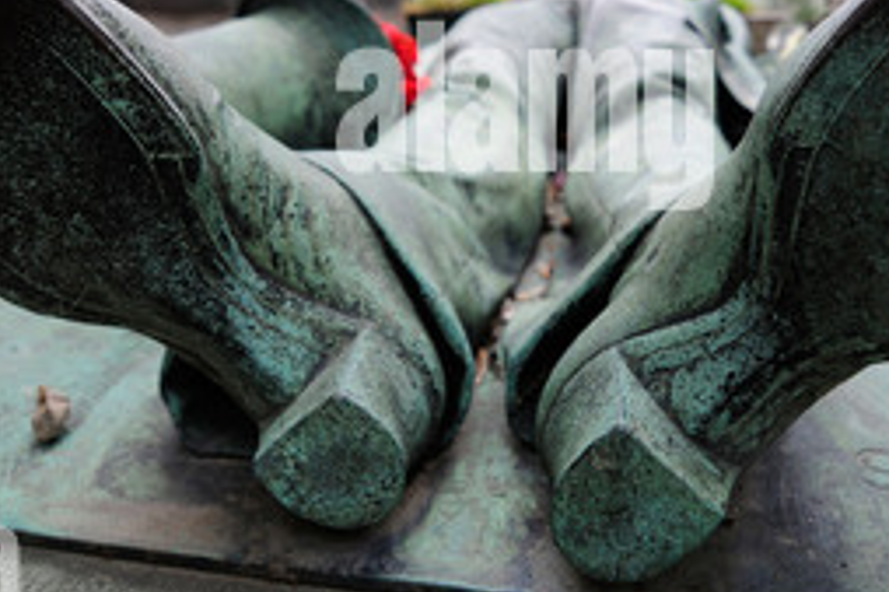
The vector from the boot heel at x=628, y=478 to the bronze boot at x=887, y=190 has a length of 13.4 cm.
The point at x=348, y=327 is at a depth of 37.2 cm.
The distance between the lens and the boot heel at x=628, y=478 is 34.1 cm.
